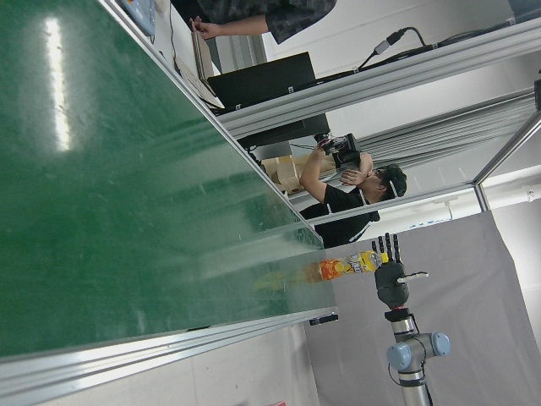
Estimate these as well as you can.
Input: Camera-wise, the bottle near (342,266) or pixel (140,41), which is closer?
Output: pixel (140,41)
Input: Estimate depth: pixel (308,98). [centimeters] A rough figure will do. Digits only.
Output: 75
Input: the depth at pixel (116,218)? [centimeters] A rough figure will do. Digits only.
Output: 23
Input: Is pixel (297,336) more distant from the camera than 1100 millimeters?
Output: Yes.
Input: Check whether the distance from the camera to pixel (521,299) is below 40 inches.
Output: No.
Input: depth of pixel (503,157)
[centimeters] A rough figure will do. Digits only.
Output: 139
